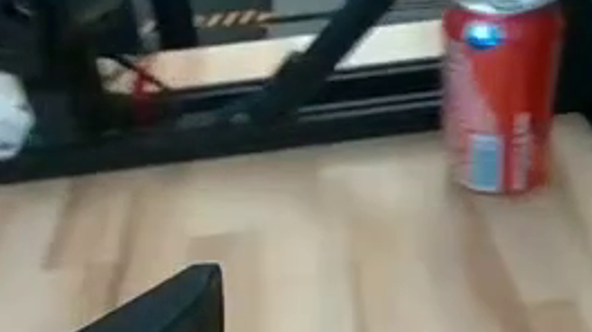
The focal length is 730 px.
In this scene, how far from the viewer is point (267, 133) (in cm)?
50.6

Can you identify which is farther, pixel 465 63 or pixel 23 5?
pixel 23 5

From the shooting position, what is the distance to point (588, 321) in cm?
35.1

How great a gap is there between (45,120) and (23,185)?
0.159ft

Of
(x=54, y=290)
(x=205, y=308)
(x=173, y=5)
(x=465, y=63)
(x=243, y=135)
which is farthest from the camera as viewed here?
(x=173, y=5)

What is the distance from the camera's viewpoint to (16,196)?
0.50 metres

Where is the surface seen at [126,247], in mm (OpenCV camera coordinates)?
(-100, 49, 444)

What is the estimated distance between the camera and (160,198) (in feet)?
1.58

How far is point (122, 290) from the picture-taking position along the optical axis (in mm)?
415

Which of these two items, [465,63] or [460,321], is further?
[465,63]

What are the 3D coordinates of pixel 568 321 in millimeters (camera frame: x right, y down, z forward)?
(137, 78, 353)

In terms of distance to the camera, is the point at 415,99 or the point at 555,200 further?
the point at 415,99

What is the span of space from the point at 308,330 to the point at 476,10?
190mm

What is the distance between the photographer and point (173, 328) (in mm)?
85

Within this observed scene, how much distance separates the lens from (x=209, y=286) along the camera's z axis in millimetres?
100

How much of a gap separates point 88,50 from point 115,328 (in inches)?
16.92

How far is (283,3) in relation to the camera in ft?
8.96

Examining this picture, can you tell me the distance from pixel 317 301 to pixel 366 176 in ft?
0.38

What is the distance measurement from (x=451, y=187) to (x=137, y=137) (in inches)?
8.47

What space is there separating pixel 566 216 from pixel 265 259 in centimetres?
17.8

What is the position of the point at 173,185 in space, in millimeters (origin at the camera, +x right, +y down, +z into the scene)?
(-80, 13, 492)

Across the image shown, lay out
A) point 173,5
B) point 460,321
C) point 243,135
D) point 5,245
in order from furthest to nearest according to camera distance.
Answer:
point 173,5 > point 243,135 > point 5,245 > point 460,321

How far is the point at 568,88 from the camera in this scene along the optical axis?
1.637 feet
